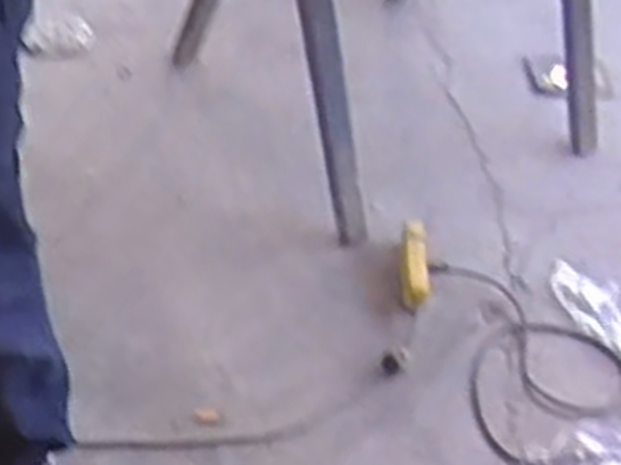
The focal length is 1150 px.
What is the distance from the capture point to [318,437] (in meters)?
1.650

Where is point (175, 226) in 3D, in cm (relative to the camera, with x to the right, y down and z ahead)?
(-21.9, -1.0, 185.4)

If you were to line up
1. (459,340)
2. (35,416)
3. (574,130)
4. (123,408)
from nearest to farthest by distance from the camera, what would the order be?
(35,416), (123,408), (459,340), (574,130)

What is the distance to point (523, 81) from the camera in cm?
218.4

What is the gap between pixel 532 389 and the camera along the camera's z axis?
1726 millimetres

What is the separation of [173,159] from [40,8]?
21.38 inches

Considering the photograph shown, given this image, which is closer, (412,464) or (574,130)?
(412,464)

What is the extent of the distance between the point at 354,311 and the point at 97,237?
0.418m

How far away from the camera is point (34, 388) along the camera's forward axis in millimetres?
1313

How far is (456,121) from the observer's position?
2085 millimetres

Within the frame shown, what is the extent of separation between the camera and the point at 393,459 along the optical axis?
1.639 m

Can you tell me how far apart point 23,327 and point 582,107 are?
1257 mm

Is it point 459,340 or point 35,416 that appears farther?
point 459,340

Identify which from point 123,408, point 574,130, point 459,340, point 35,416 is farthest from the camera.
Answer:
point 574,130

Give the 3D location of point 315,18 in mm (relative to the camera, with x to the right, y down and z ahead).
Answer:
(7, -331, 1796)

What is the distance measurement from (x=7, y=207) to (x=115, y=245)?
706mm

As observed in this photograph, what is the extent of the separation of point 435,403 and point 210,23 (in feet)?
2.863

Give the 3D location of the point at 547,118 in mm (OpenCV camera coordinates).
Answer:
(429, -207, 2134)

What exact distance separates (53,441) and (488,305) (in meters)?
0.748

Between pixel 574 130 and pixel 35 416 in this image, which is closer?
pixel 35 416

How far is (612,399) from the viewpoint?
172.8 centimetres

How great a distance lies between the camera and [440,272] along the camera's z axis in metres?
1.867

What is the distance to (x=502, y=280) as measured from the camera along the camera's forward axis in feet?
6.201
